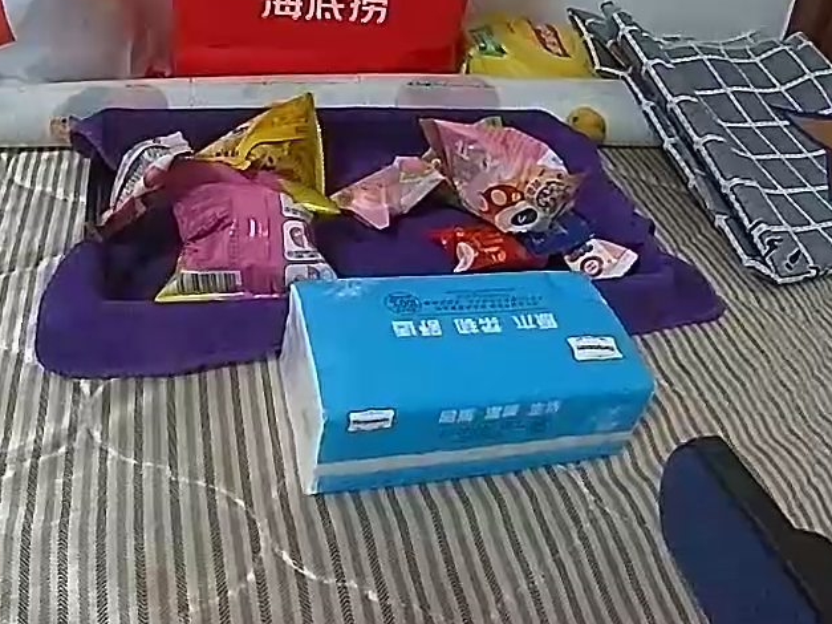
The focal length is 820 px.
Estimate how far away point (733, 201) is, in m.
0.525
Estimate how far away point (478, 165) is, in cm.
45.8
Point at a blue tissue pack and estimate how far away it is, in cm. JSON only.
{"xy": [405, 380], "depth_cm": 32.7}
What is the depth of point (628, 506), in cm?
34.3
